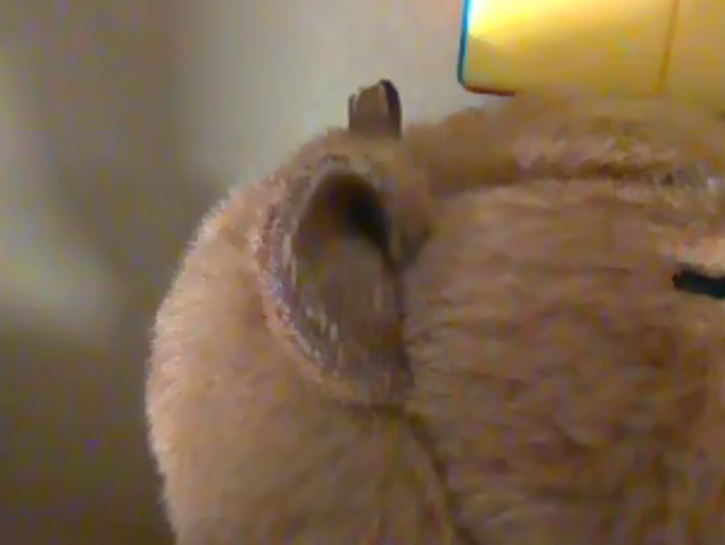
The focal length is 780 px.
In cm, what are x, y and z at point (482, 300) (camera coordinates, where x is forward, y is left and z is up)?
(7.0, -1.1, -0.2)

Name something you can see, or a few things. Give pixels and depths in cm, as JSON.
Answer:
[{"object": "plush", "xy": [574, 401], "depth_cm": 6.6}]

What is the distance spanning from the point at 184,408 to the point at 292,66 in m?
0.09

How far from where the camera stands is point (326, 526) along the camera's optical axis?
6.7cm

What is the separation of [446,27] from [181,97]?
54 mm

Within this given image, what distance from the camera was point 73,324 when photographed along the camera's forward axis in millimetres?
181

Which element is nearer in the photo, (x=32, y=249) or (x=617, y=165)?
(x=617, y=165)

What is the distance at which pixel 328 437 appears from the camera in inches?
2.70

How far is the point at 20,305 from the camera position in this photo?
18.2cm

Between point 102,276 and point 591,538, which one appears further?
point 102,276

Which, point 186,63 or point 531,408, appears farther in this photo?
point 186,63

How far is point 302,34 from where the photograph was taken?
0.491ft

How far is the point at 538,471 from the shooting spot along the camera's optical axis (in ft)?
0.22

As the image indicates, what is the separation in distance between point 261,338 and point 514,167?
0.094ft

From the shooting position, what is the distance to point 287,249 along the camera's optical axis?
6.8cm

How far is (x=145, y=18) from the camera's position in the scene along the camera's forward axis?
154 mm

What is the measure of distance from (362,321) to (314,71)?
93mm

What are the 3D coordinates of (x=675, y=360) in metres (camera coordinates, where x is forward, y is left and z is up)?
(0.066, -0.027, -0.008)
